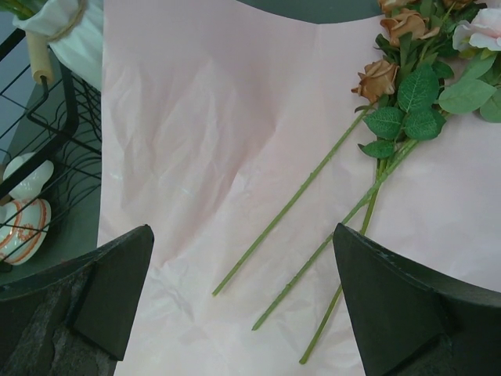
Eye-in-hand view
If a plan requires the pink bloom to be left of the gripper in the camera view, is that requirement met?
no
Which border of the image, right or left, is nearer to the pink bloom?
right
